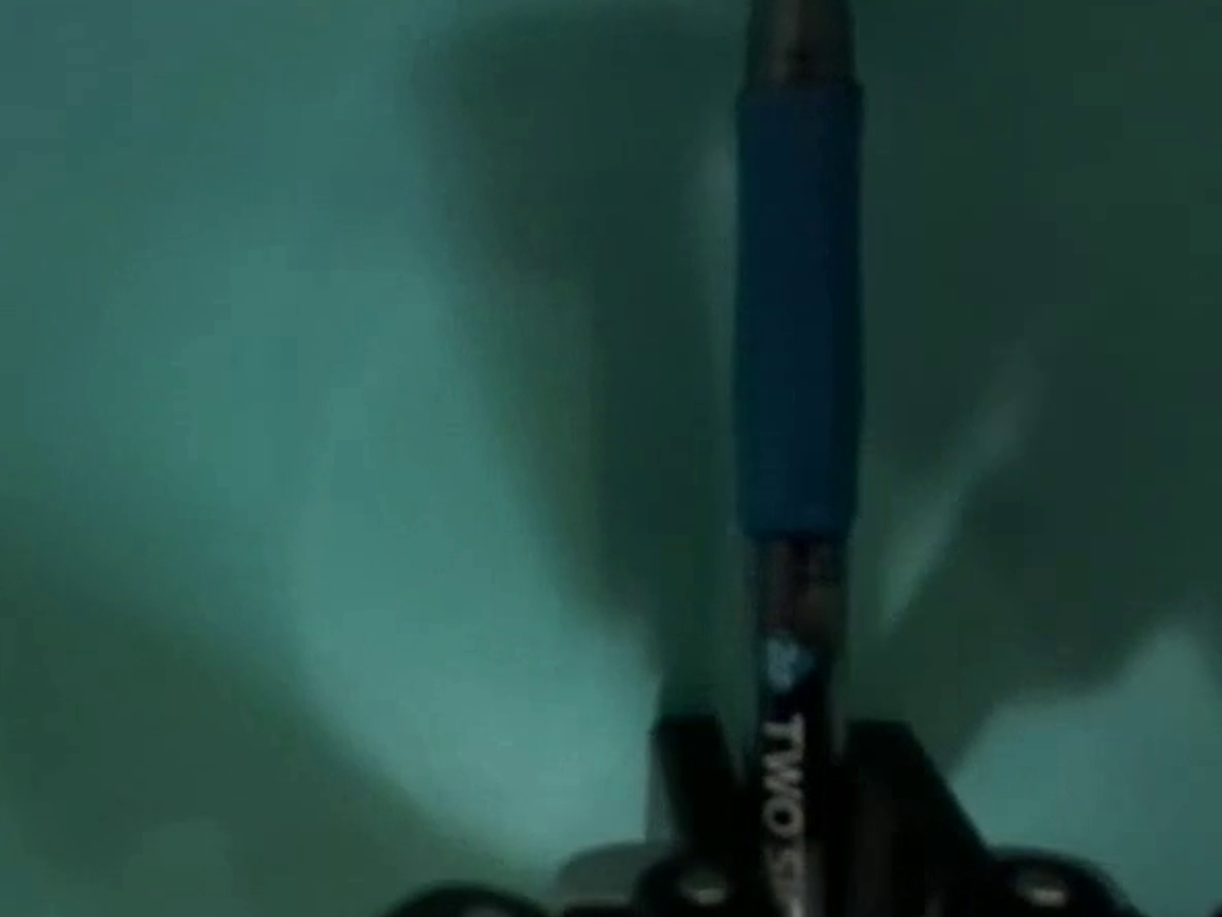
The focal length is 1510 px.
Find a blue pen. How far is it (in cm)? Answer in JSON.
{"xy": [801, 96], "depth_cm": 12.8}
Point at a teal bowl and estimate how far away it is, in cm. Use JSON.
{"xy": [151, 554], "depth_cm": 15.0}
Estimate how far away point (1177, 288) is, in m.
0.147
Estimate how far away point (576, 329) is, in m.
0.156
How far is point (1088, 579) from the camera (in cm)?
16.2
